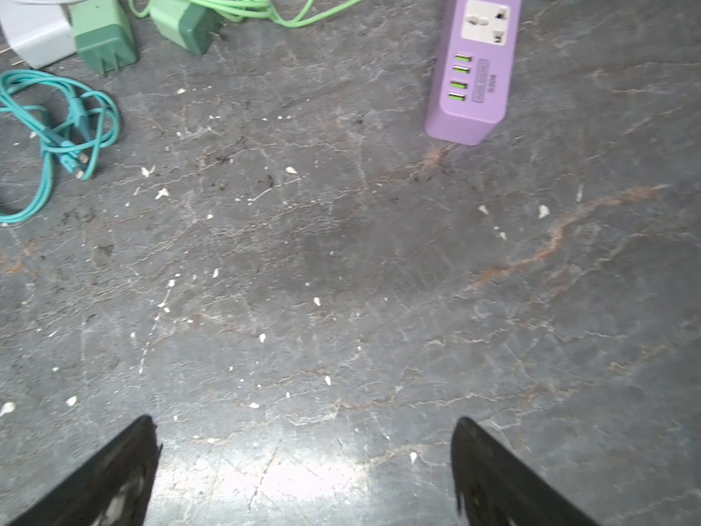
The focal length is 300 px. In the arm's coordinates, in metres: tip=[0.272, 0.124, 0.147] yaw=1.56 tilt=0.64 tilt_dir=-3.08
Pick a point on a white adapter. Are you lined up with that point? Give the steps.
White adapter: pixel (35, 26)
Going straight down, the gripper lands at: (313, 361)
Gap right in the image: about -0.231 m
Gap up in the image: about 0.257 m
Image right, in the arm's axes = (cos(yaw), sin(yaw)) = (cos(1.56), sin(1.56)) = (0.011, 1.000)
Image up, in the arm's axes = (-sin(yaw), cos(yaw)) = (-1.000, 0.011)
Move = gap right * image right + gap up * image up = -0.231 * (0.011, 1.000) + 0.257 * (-1.000, 0.011) = (-0.260, -0.228) m
Goal = tip + move = (0.272, 0.124) + (-0.260, -0.228) = (0.012, -0.104) m
Distance to move = sqrt((-0.260)^2 + (-0.228)^2) = 0.346 m
Lined up (within 0.02 m)? 0.346 >= 0.02, so no
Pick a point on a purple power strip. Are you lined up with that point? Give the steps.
Purple power strip: pixel (468, 104)
Going straight down, the gripper lands at: (313, 361)
Gap right in the image: about 0.117 m
Gap up in the image: about 0.178 m
Image right, in the arm's axes = (cos(yaw), sin(yaw)) = (cos(1.56), sin(1.56)) = (0.011, 1.000)
Image up, in the arm's axes = (-sin(yaw), cos(yaw)) = (-1.000, 0.011)
Move = gap right * image right + gap up * image up = 0.117 * (0.011, 1.000) + 0.178 * (-1.000, 0.011) = (-0.177, 0.119) m
Goal = tip + move = (0.272, 0.124) + (-0.177, 0.119) = (0.095, 0.243) m
Distance to move = sqrt((-0.177)^2 + 0.119^2) = 0.213 m
Lined up (within 0.02 m)? 0.213 >= 0.02, so no
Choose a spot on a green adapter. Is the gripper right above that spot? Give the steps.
Green adapter: pixel (100, 22)
Going straight down, the gripper lands at: (313, 361)
Gap right in the image: about -0.177 m
Gap up in the image: about 0.259 m
Image right, in the arm's axes = (cos(yaw), sin(yaw)) = (cos(1.56), sin(1.56)) = (0.011, 1.000)
Image up, in the arm's axes = (-sin(yaw), cos(yaw)) = (-1.000, 0.011)
Move = gap right * image right + gap up * image up = -0.177 * (0.011, 1.000) + 0.259 * (-1.000, 0.011) = (-0.261, -0.174) m
Goal = tip + move = (0.272, 0.124) + (-0.261, -0.174) = (0.011, -0.050) m
Distance to move = sqrt((-0.261)^2 + (-0.174)^2) = 0.314 m
Lined up (within 0.02 m)? 0.314 >= 0.02, so no
